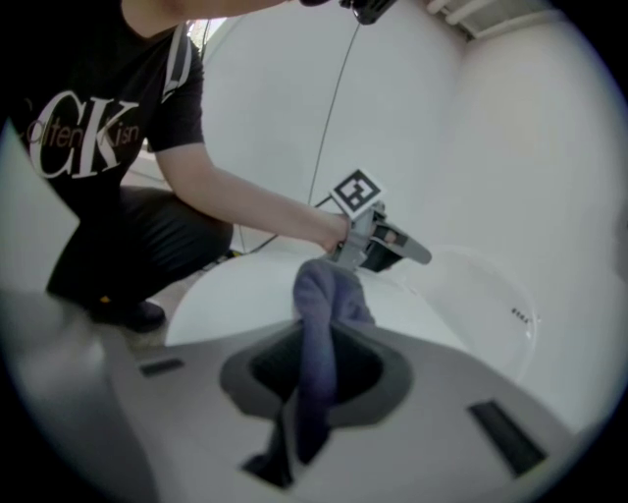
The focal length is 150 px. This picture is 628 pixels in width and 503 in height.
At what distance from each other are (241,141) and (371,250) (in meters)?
0.794

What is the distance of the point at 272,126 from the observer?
588 millimetres

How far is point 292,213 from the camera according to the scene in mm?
232

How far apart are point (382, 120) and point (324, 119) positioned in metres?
0.306

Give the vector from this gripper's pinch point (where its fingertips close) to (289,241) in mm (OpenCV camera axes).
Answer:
(-136, -90, 692)

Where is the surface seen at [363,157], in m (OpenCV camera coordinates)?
(0.242, -0.462, 0.674)

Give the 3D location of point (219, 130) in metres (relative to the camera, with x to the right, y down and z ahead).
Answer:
(-0.499, -0.607, 0.564)

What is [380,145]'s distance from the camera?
65.0 cm

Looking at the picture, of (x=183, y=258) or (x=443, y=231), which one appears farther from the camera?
(x=443, y=231)

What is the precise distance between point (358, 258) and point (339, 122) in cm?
73.2

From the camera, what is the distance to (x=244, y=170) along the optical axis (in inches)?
26.38

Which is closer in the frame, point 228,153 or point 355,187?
point 355,187

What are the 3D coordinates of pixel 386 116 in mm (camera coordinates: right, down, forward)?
(366, -689, 583)

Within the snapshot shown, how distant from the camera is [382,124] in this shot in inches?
23.70

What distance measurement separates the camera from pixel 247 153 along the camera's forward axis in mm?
635

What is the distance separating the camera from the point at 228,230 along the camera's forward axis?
32.6cm

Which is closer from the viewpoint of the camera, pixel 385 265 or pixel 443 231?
pixel 385 265

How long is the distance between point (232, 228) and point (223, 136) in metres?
0.630

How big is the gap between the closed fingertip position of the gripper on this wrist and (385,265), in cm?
20.6

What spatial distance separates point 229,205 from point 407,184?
88.7 cm

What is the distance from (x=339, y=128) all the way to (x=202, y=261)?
0.790 metres

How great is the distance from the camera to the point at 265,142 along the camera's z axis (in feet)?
2.036

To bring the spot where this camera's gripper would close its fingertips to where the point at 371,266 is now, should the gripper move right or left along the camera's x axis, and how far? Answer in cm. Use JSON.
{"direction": "right", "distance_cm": 11.2}

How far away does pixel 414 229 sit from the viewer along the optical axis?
0.812m
